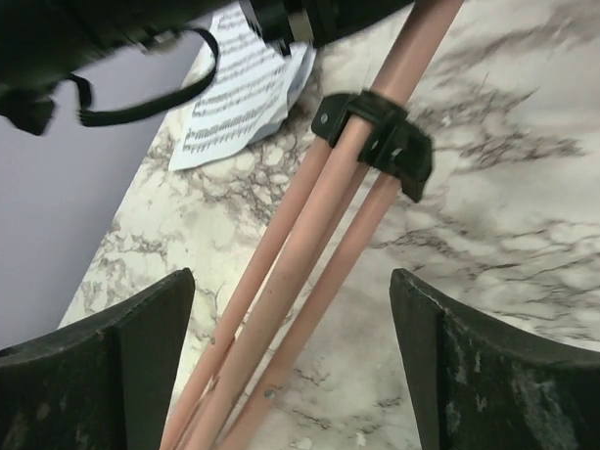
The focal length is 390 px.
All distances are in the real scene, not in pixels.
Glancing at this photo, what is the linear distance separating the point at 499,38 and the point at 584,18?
0.166 ft

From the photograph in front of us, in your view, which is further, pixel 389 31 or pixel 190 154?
pixel 190 154

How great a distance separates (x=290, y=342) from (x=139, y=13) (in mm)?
157

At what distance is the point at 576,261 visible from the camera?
19.5 centimetres

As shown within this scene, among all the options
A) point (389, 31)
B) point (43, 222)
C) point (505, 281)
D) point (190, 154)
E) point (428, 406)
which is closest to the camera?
point (428, 406)

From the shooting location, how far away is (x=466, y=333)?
3.28 inches

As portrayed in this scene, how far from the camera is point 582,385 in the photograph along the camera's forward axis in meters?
0.05

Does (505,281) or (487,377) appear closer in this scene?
(487,377)

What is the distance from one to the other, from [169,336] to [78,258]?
0.54 metres

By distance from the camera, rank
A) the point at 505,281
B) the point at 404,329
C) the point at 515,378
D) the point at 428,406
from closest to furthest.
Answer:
the point at 515,378, the point at 428,406, the point at 404,329, the point at 505,281

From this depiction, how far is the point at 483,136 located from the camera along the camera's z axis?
0.26 metres

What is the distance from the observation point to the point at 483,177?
0.24 metres

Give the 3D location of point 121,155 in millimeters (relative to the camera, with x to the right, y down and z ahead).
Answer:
(-278, -109, 600)

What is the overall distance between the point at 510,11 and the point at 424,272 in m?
0.21

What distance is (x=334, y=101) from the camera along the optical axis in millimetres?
172

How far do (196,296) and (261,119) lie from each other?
7.47 inches

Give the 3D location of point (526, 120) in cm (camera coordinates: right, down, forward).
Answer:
(14.4, -6.7, 24.2)

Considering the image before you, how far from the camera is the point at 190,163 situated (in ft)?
1.57

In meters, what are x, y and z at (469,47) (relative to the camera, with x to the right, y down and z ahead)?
(0.130, -0.137, 0.292)

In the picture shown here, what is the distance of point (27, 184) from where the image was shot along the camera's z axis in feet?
1.72

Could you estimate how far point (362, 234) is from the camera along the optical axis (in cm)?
18.8

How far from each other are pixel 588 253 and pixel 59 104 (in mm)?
616
